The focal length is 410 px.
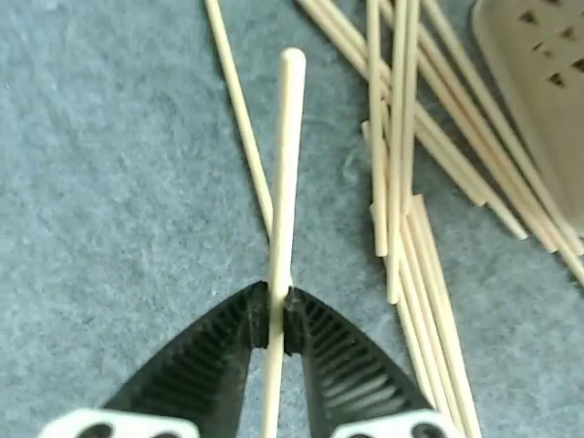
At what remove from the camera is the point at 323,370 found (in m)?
0.090

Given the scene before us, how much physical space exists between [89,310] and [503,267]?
0.211 m

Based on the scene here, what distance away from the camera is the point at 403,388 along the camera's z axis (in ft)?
0.281

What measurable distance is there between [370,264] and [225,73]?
12.2 centimetres

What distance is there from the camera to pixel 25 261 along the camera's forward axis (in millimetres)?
197

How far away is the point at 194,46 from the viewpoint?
0.207 m

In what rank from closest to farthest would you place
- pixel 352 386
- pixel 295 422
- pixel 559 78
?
pixel 352 386 → pixel 559 78 → pixel 295 422

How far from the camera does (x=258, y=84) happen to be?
0.210m

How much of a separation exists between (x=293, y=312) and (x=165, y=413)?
0.042 metres

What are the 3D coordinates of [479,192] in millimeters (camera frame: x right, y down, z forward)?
(92, -14, 214)

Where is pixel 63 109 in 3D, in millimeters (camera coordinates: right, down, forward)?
(-117, -53, 201)

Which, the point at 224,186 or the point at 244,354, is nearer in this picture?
the point at 244,354

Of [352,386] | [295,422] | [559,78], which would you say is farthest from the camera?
[295,422]

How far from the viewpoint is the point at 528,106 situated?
212mm

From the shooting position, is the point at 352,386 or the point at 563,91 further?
the point at 563,91

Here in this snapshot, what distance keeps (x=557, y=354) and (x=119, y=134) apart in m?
0.254

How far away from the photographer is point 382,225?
0.675 feet

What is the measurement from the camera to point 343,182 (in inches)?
8.38

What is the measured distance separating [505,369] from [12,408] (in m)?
0.247

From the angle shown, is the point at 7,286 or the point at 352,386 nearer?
the point at 352,386

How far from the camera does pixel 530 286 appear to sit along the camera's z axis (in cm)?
22.0

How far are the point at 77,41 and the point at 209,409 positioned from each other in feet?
0.646

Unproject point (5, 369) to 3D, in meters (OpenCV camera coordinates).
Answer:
(-0.142, 0.071, 0.195)
